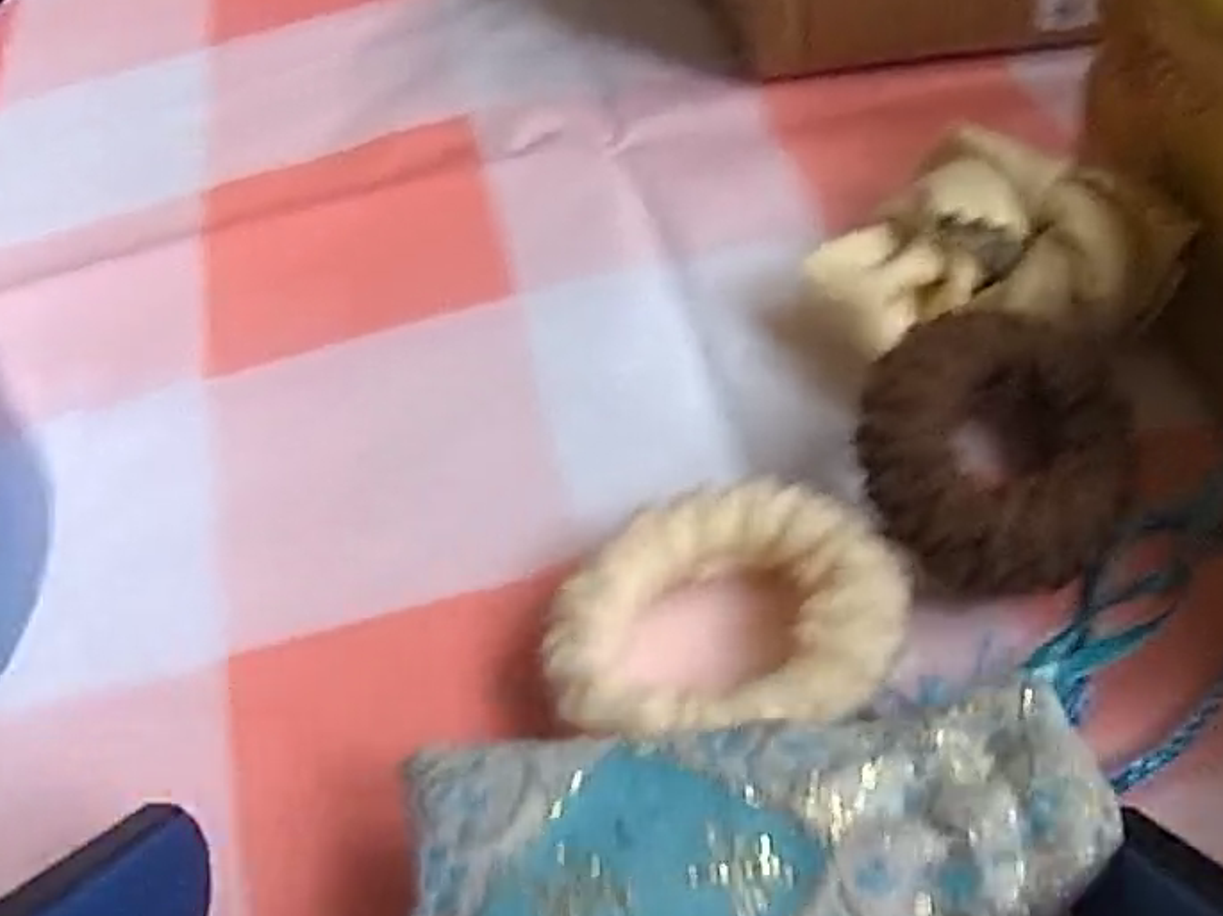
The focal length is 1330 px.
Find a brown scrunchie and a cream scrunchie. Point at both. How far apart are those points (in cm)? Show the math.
Brown scrunchie: pixel (1038, 388), depth: about 18.3 cm
Cream scrunchie: pixel (791, 532), depth: about 17.6 cm
Offset in the image plane: about 4.2 cm
Depth offset = 18.3 - 17.6 = 0.7 cm
Straight-line distance = sqrt(offset in the image plane^2 + depth offset^2) = sqrt(4.2^2 + 0.7^2) = 4.3 cm
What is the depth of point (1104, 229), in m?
0.191
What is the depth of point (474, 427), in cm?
20.8
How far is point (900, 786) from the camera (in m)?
0.135
